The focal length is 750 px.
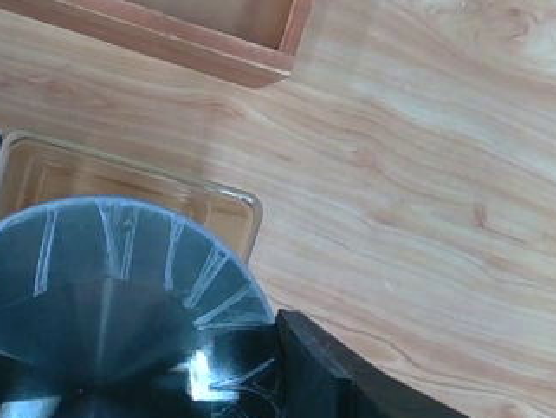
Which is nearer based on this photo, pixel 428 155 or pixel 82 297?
pixel 82 297

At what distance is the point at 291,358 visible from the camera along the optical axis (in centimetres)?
13.2

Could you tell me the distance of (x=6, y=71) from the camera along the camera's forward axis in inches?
10.50

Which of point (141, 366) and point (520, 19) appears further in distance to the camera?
point (520, 19)

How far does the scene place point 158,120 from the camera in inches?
11.12

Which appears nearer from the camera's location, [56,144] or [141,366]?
[141,366]

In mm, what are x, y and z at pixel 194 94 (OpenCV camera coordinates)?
(-32, -44, 285)

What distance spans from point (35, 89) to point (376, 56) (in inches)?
5.19

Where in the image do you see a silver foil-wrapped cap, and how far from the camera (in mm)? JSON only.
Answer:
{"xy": [94, 384], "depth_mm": 127}

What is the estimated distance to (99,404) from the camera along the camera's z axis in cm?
12.7

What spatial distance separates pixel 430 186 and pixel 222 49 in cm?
11.3

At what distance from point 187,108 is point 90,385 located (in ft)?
0.57

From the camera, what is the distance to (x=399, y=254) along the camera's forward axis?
0.31 meters

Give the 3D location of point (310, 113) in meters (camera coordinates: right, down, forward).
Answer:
(0.011, -0.037, 0.297)

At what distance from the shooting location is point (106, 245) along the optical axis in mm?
129

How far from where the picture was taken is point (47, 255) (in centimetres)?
12.6

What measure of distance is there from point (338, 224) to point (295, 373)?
17.5 cm

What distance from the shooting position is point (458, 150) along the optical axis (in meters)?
0.31
